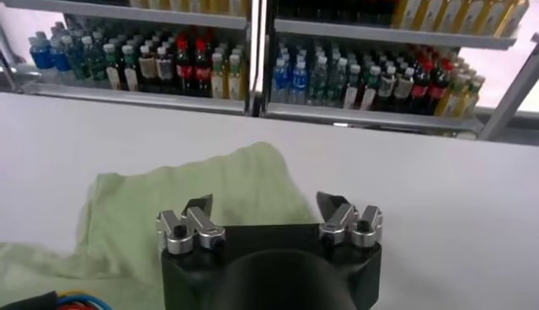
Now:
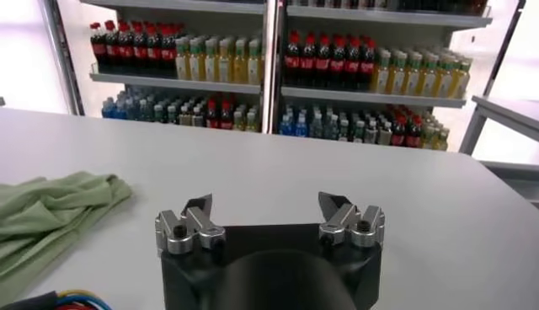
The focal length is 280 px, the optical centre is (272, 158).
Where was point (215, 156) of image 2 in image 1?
[164, 187]
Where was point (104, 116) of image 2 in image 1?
[36, 60]
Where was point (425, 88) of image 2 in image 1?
[466, 22]
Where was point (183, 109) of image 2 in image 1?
[143, 49]
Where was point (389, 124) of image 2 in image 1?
[411, 71]
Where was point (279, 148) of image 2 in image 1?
[293, 157]
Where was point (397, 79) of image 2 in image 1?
[432, 9]
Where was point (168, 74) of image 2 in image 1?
[118, 0]
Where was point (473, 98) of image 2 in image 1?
[534, 36]
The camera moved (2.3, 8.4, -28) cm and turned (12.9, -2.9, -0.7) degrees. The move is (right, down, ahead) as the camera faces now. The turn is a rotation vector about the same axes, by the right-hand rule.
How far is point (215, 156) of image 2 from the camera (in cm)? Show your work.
Same point in image 1: (164, 187)
Lens distortion: small
With the camera's turn undone = (164, 187) rotated by (-12.9, 2.9, 0.7) degrees = (174, 251)
Parallax in y = 251 - 156 = 95 px
Pixels from centre = 251 - 158 = 93 px
Depth = (focal length × move down - pixels from centre × move ahead) / parallax = (280 × 8.4 - 93 × (-28)) / 95 = (2352 - (-2604)) / 95 = 4956 / 95 = 52.2 cm
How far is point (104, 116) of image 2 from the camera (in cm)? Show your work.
Same point in image 1: (36, 60)
Lens distortion: small
With the camera's turn undone = (36, 60) rotated by (-12.9, 2.9, 0.7) degrees = (71, 127)
Parallax in x = 71 - 104 = -33 px
Pixels from centre = 71 - 272 = -201 px
Depth = (focal length × move right - pixels from centre × move ahead) / parallax = (280 × 2.3 - (-201) × (-28)) / (-33) = (644 - 5628) / (-33) = -4984 / (-33) = 151.0 cm
